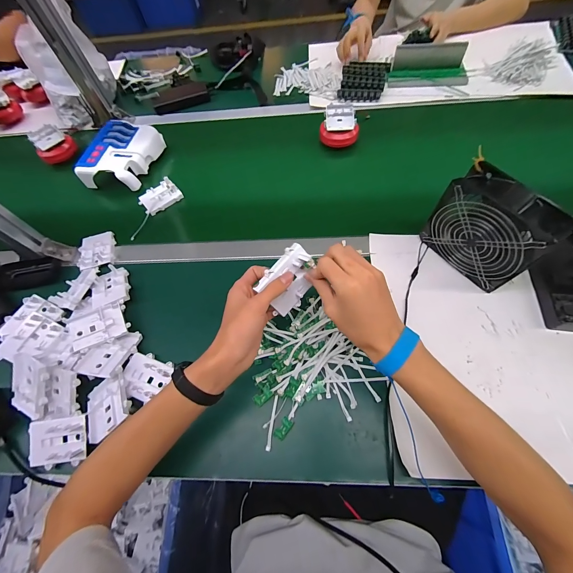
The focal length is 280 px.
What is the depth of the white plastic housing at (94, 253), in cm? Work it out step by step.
Endpoints: (79, 252), (116, 242)
True size ≈ 7.8 cm
Apparent size = √((116 - 79)² + (252 - 242)²) = 38 px
Distance from the camera = focal length · true size / apparent size = 280 · 7.8 / 38 = 57.5 cm
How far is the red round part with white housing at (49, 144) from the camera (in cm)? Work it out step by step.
Endpoints: (43, 125), (64, 162)
True size ≈ 10.9 cm
Apparent size = √((64 - 43)² + (162 - 125)²) = 43 px
Distance from the camera = focal length · true size / apparent size = 280 · 10.9 / 43 = 71.0 cm
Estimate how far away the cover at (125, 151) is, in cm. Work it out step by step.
Endpoints: (135, 124), (93, 189)
True size ≈ 18.2 cm
Apparent size = √((135 - 93)² + (189 - 124)²) = 77 px
Distance from the camera = focal length · true size / apparent size = 280 · 18.2 / 77 = 66.2 cm
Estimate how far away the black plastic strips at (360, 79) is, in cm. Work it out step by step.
Endpoints: (338, 98), (390, 63)
True size ≈ 16.8 cm
Apparent size = √((390 - 338)² + (98 - 63)²) = 63 px
Distance from the camera = focal length · true size / apparent size = 280 · 16.8 / 63 = 74.7 cm
